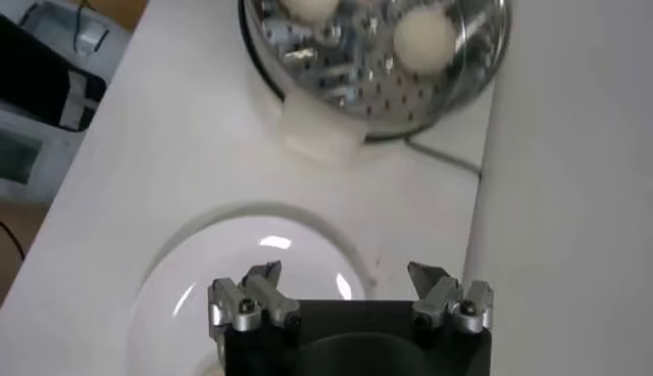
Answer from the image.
hey which is further back, the spot at pixel (366, 229) or the steamer seen at (480, 60) Answer: the spot at pixel (366, 229)
